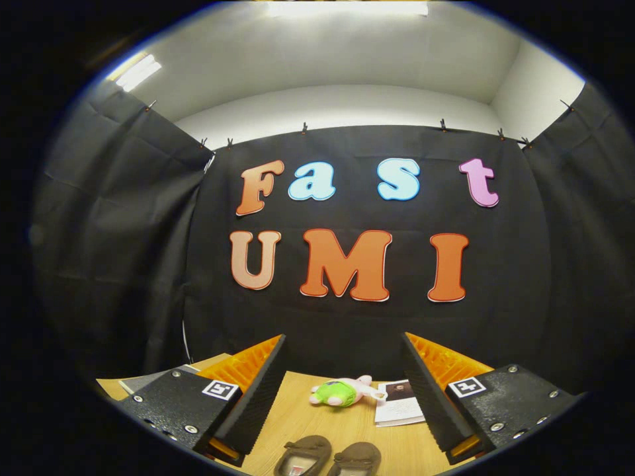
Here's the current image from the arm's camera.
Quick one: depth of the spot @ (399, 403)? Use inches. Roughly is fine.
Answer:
15 inches
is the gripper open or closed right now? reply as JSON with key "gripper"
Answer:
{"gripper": "open"}
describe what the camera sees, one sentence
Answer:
A fisheye view past two black and orange gripper fingers shows a wooden table with a plush toy, a pair of brown shoes and a white booklet, in front of a black curtain with colourful letters reading "Fast UMI".
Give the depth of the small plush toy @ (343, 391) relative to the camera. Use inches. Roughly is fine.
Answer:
17 inches
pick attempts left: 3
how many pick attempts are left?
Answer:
3 attempts left
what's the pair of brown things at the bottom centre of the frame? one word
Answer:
Shoes
